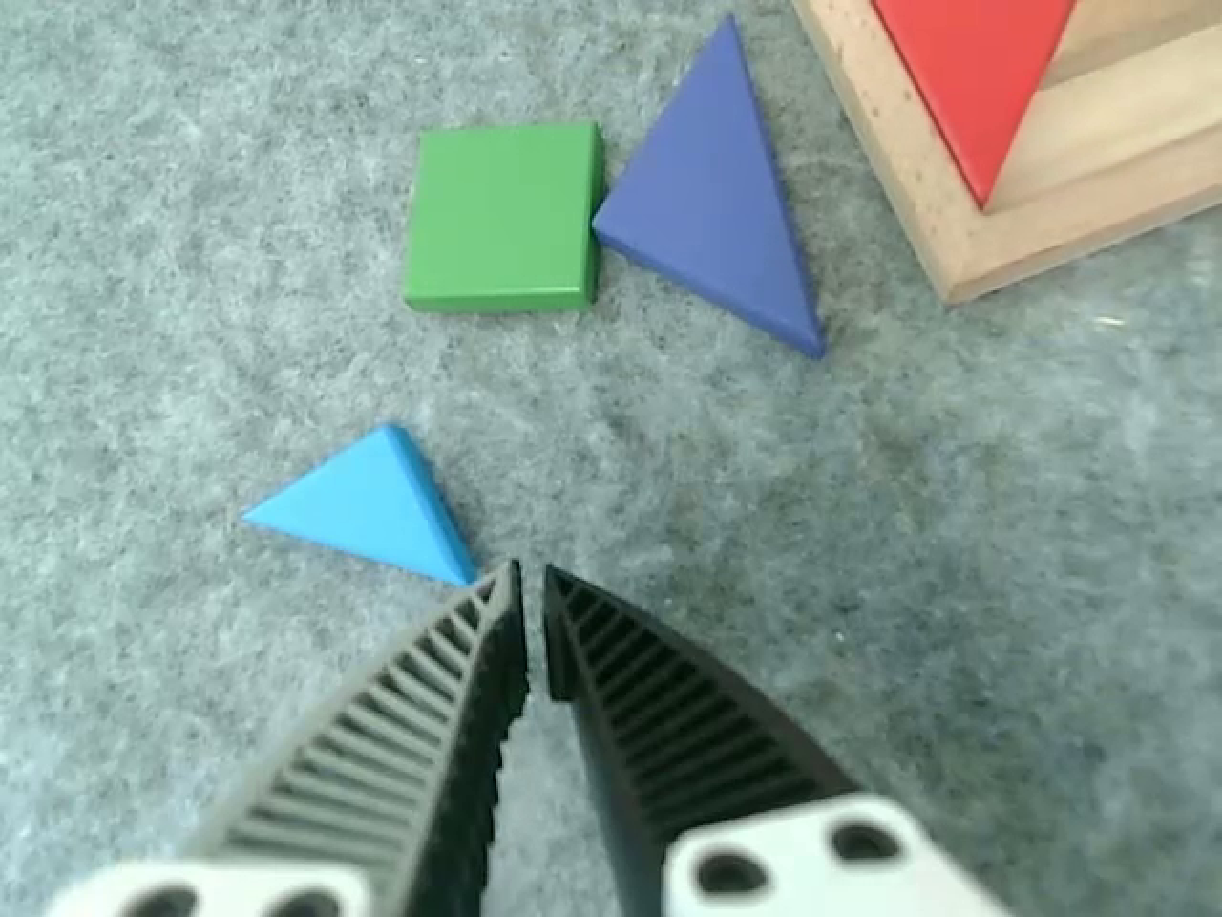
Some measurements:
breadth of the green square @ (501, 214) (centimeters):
3.5
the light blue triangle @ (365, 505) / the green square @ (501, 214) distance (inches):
2.3
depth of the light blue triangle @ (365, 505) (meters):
0.150
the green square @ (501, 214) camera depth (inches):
6.3
